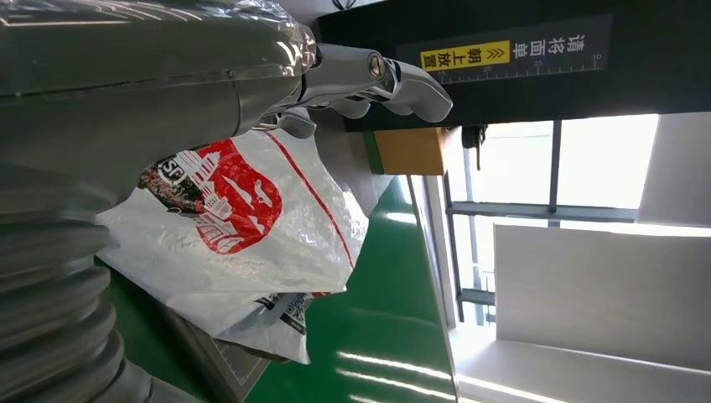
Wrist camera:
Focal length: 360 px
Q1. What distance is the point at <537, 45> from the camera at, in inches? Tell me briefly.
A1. Somewhere near 13.7 in.

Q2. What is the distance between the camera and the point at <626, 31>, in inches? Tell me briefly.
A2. 12.5 in, roughly.

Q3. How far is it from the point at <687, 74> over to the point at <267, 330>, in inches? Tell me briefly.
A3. Around 16.8 in, point to point.

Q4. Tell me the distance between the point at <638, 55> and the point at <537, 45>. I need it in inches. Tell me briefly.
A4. 3.4 in or so.

